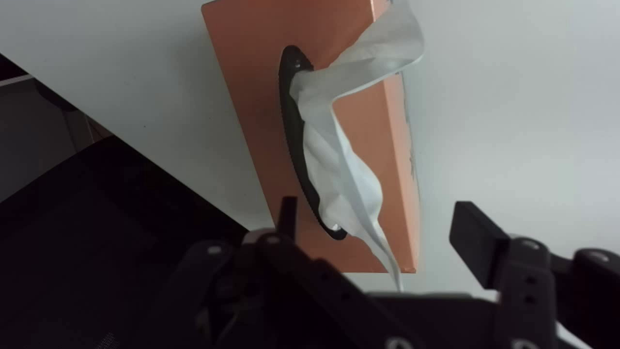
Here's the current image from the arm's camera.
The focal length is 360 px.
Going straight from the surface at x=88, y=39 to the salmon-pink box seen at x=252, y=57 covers 11.8 in.
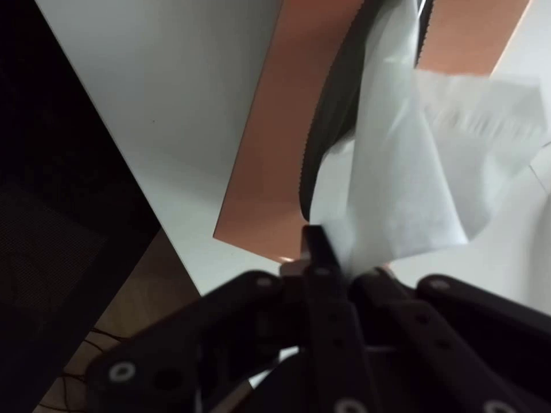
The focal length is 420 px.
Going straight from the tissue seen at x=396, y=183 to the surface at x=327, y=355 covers 2.8 in.
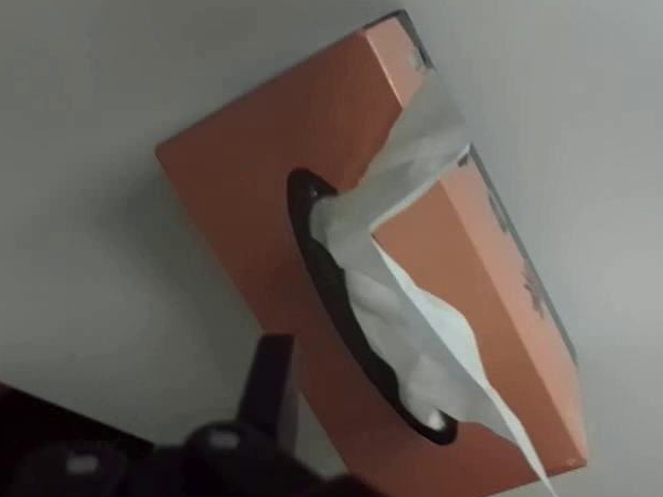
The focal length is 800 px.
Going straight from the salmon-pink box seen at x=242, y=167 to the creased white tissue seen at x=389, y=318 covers 3.9 in.
